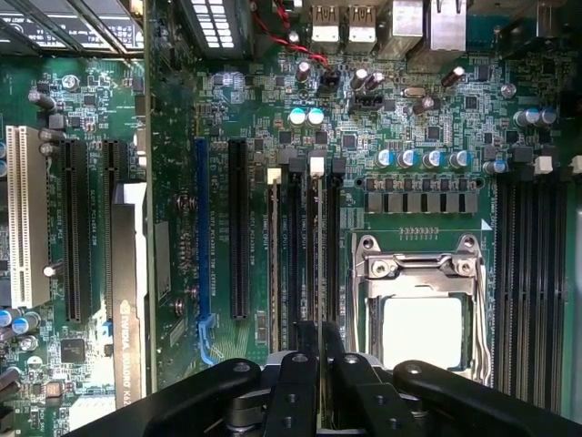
From where the camera sits, does the point at (30, 118) lie nearer than the point at (103, 25)? Write 1 for yes and 0 for no.
0
Judging from the image, how far is the point at (220, 208) from the processor near (423, 330)? Tell me briefly.
Estimated: 12.4 cm.
So how far away from us is the motherboard near (409, 117) in this picture? Answer in a sentence.
The depth is 18.9 cm.
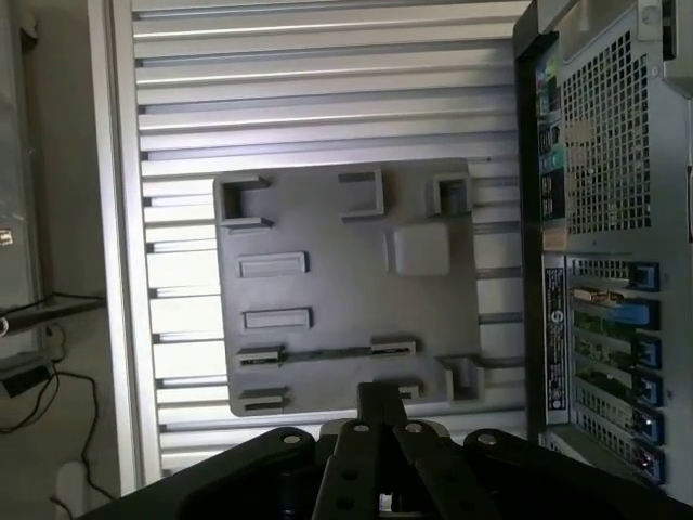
From where the camera sits, does the point at (692, 143) lie nearer than the point at (169, 220)? Write 1 for yes and 0 for no.
1
Judging from the image, how far is the point at (125, 17) from the grey fixture plate near (347, 294)? Tell me briefly.
Estimated: 30.8 cm.
So how far away from us is the grey fixture plate near (347, 294) in this picture? Answer in a sentence.
The depth is 36.1 cm.
